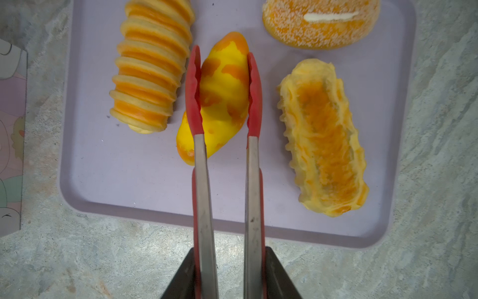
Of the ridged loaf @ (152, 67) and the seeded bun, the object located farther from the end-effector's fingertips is the seeded bun.
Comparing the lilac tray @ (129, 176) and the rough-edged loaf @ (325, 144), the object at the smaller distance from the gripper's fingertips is the rough-edged loaf.
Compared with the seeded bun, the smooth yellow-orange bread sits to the left in the photo.
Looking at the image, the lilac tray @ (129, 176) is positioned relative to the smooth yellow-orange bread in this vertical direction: down.
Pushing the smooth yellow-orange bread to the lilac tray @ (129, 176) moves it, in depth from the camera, farther
